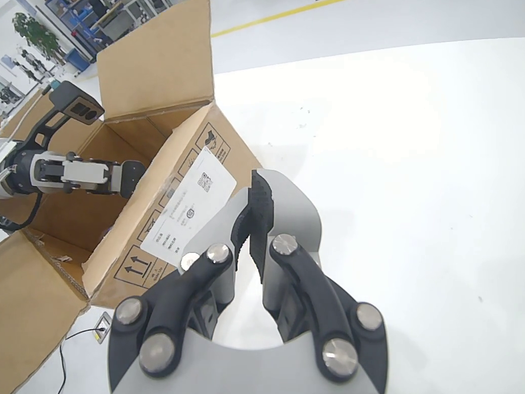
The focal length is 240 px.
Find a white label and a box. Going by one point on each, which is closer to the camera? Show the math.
White label: at (208, 184), depth ≈ 25.9 cm
Box: at (17, 303), depth ≈ 22.1 cm
Comparison: 22.1 < 25.9
Answer: box
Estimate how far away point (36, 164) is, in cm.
27.2
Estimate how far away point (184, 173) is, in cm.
23.7
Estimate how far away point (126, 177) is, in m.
0.285
